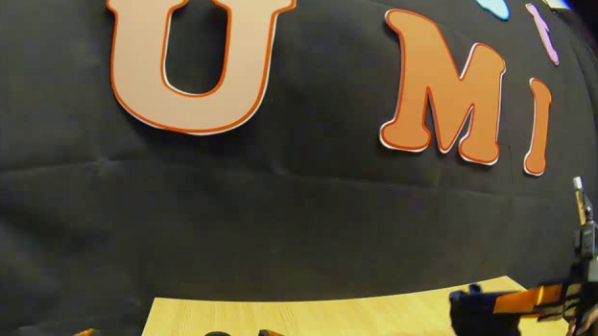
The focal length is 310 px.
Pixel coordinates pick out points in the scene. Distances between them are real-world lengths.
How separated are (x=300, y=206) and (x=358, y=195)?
0.395 ft

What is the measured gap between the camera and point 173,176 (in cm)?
51.2

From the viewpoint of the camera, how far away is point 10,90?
12.95 inches

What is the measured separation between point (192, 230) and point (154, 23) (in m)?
0.445

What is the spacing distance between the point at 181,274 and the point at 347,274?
37.0 centimetres

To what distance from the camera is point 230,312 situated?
1.844ft

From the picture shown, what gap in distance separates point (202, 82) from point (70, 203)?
0.341 m

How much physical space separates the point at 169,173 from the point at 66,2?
17.47 inches

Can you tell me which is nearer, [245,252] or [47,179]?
[47,179]

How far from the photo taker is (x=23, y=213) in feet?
1.182

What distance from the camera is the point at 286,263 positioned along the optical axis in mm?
613

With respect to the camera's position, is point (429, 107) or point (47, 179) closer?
point (47, 179)

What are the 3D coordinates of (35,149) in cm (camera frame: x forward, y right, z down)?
(36.8, -42.4, -5.1)

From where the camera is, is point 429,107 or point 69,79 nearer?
point 69,79

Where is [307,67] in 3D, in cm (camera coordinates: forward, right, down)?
(51.2, 2.7, -19.4)

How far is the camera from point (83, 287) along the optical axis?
0.442 metres

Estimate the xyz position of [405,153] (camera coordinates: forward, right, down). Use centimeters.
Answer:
(59.8, 21.9, -3.8)

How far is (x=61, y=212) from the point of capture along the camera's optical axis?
1.352 feet

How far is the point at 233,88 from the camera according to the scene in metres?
0.486

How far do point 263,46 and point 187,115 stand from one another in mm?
186

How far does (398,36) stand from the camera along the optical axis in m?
0.527
